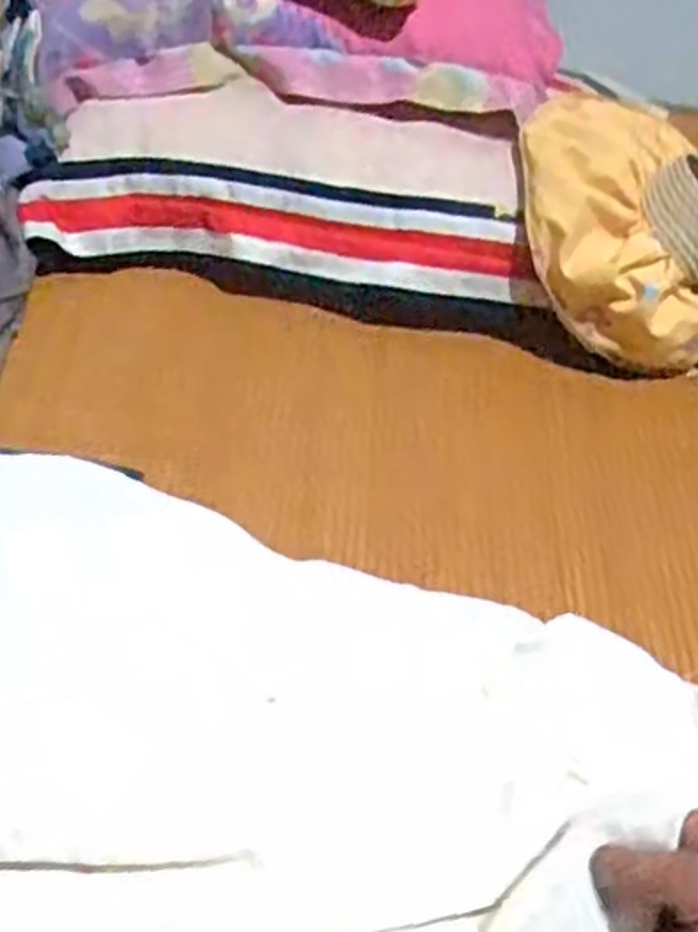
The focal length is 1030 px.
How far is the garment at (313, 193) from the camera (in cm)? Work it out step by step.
Endpoints: (20, 189), (524, 242)
Real size ≈ 38.2 cm
Size in the image = sqrt((524 - 20)^2 + (242 - 189)^2) = 507 px
Distance from the camera = focal length * real size / size in the image = 1030 * 38.2 / 507 = 77.6 cm
